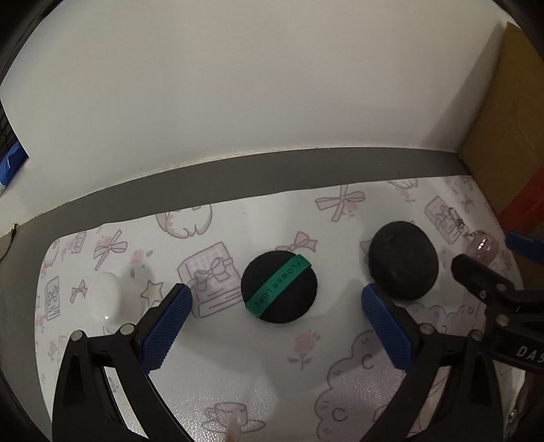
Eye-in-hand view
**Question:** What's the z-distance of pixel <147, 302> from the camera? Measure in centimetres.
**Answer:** 10.8 cm

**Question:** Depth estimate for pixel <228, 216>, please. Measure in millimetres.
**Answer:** 141 mm

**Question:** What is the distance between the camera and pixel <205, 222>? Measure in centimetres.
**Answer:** 13.8 cm

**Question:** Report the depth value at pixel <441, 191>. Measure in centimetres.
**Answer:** 15.4 cm

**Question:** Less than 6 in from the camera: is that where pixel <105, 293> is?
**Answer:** yes

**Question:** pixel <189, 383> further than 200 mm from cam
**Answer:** no

